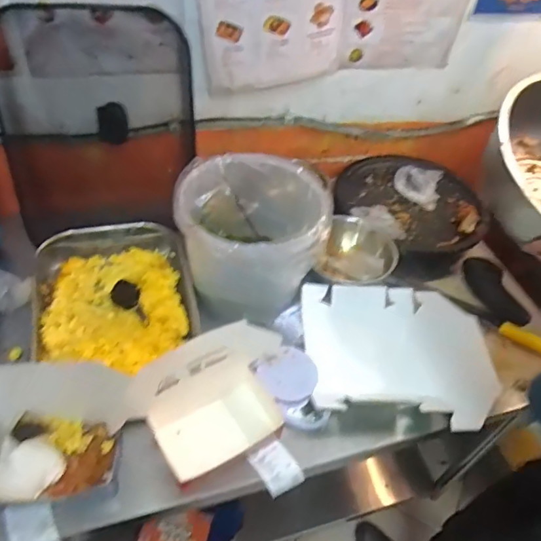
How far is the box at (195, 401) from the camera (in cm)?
75.0
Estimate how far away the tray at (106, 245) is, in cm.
91.7
